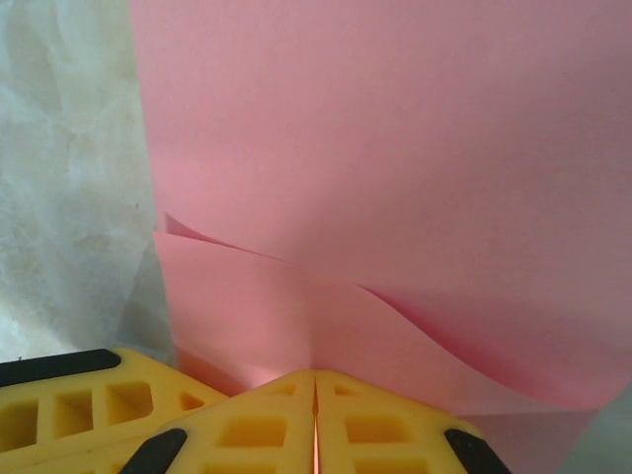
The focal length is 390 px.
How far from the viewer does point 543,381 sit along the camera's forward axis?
64mm

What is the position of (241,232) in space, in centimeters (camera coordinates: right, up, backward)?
(-1.7, 0.2, -8.6)

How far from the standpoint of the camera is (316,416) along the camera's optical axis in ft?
0.228

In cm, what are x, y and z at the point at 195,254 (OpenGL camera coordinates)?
(-3.0, -0.3, -9.6)

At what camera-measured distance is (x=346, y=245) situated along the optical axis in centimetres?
7.4

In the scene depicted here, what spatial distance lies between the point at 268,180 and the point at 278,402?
4.3 centimetres

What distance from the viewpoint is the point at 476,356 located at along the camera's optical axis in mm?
69

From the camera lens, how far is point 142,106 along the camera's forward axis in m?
0.088

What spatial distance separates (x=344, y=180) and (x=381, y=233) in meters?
0.012

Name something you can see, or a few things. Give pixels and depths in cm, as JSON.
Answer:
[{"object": "paper", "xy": [395, 147], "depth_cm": 6.3}]

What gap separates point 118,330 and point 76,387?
0.045 metres

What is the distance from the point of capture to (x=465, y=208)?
6.1cm

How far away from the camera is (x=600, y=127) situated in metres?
0.049

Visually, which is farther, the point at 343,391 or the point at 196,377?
the point at 196,377

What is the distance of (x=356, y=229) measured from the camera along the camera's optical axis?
0.072 m

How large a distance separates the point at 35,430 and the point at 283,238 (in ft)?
0.227

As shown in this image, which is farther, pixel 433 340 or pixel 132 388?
pixel 132 388

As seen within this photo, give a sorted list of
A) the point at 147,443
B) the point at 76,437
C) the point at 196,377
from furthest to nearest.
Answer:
1. the point at 196,377
2. the point at 76,437
3. the point at 147,443
